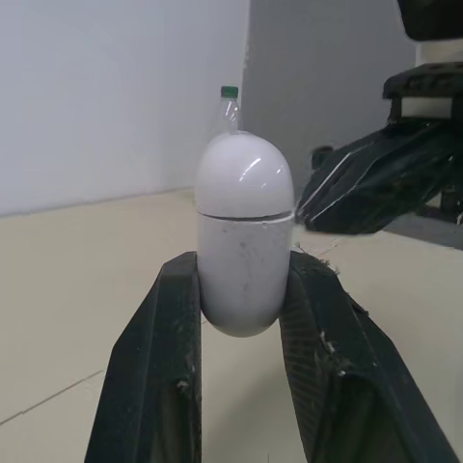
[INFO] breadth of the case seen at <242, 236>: 2.0 centimetres.
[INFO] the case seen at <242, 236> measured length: 4.5 centimetres.
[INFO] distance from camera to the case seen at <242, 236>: 7.6 centimetres.
